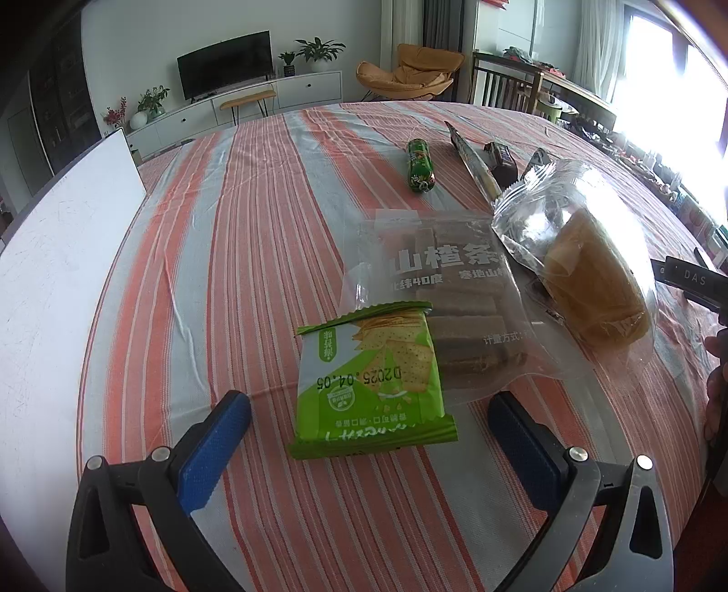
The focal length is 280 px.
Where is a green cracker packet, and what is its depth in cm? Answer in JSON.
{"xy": [370, 393], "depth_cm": 9.4}
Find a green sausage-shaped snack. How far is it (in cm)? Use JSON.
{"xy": [421, 175], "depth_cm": 20.5}
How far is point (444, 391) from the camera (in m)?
0.117
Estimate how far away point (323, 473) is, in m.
0.099
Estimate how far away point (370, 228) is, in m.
0.189
